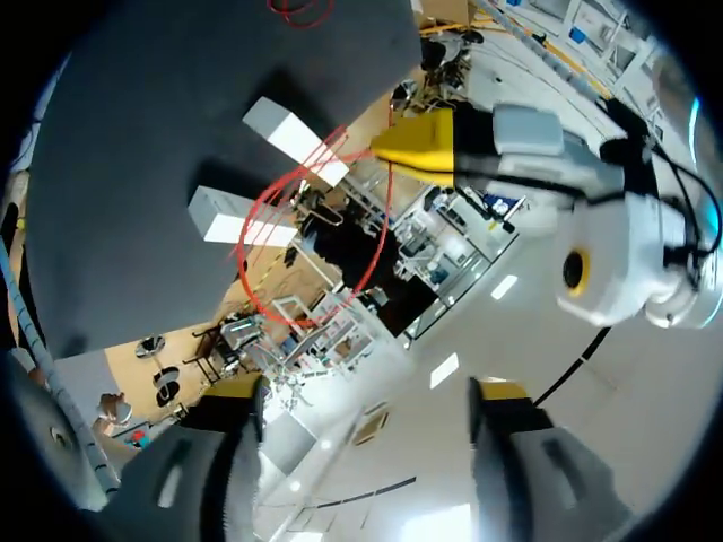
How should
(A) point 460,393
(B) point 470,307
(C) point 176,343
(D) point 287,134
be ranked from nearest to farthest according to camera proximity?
(D) point 287,134, (C) point 176,343, (A) point 460,393, (B) point 470,307

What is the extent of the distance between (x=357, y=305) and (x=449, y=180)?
5244mm

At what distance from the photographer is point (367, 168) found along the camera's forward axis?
2412mm

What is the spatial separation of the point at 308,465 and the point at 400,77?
5803 millimetres

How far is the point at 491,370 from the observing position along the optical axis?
96.27 inches

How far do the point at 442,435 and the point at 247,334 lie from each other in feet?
8.21

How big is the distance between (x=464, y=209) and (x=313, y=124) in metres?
6.11

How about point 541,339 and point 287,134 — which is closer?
point 287,134

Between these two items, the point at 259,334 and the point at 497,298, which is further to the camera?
the point at 497,298

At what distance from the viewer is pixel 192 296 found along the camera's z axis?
1.933 feet

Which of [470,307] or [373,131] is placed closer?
[373,131]

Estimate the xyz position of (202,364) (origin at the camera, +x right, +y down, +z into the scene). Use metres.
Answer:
(-2.332, 1.244, 2.611)

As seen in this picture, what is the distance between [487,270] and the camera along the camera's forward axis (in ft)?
18.87

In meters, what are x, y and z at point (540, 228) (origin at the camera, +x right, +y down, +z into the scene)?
(3.667, -1.009, 4.019)

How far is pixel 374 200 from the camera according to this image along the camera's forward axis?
211.8 cm

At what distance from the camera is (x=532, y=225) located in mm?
4245

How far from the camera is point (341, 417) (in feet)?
17.26

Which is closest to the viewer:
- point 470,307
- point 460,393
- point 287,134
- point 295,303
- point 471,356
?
point 287,134

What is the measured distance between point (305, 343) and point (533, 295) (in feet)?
11.40

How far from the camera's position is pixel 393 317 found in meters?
2.38

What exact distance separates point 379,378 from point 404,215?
4.17 metres

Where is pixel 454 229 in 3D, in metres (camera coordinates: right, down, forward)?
(2.322, -1.239, 5.998)

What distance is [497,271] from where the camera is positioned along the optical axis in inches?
219.97
